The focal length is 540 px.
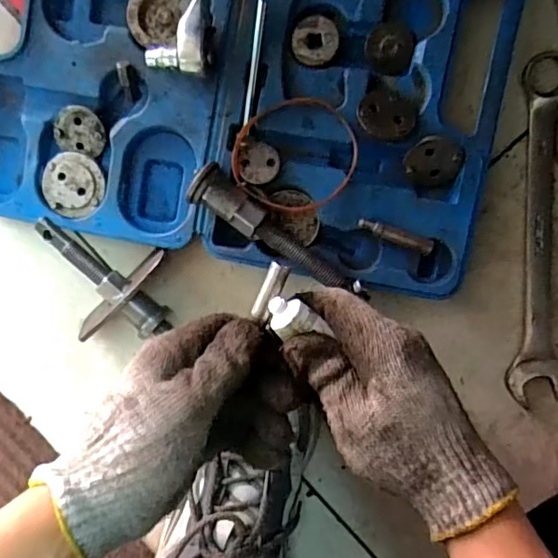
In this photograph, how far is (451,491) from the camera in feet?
0.89

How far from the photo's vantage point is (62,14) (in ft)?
1.37

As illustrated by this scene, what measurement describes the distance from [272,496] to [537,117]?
33.3 centimetres

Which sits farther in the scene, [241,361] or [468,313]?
[468,313]

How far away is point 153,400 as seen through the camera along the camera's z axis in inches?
10.60

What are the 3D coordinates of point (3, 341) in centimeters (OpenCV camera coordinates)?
(-23.5, 5.3, 45.9)

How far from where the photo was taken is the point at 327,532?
441 mm

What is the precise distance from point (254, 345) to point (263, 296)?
0.03 m

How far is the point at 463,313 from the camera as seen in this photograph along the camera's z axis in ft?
1.37

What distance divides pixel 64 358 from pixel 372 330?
288 millimetres

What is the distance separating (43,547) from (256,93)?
0.31 m

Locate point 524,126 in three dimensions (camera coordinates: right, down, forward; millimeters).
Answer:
(180, -112, 394)

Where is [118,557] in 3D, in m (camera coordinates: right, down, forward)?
(-0.137, 0.236, 0.456)

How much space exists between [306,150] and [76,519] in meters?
0.28

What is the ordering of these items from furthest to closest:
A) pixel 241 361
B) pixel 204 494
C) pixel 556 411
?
pixel 556 411, pixel 204 494, pixel 241 361

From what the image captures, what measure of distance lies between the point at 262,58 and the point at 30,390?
0.33 m

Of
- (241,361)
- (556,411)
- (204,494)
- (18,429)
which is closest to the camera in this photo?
(241,361)

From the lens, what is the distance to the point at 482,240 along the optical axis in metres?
0.41

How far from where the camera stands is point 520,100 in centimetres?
39.3

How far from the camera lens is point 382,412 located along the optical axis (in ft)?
0.90

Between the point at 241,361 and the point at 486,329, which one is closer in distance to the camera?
the point at 241,361

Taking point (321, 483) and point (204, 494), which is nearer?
point (204, 494)

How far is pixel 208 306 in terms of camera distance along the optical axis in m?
0.43
